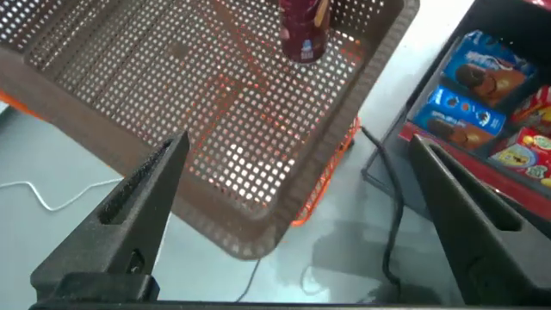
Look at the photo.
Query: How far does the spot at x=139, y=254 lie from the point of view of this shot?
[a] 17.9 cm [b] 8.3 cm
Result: [b]
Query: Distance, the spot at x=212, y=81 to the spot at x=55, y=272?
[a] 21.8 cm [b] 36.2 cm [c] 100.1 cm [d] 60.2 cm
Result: [b]
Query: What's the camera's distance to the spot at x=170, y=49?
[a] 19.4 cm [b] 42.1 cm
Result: [b]
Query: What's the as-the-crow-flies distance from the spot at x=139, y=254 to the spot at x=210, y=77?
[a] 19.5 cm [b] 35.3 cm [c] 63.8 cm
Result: [b]
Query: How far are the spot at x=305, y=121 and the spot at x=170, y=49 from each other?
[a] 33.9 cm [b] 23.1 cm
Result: [b]
